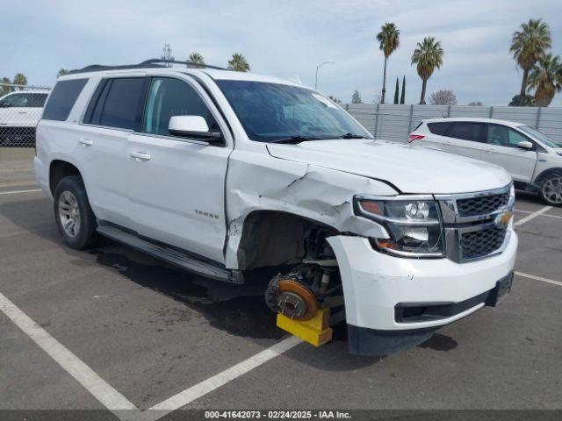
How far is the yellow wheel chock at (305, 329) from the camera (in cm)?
330.3
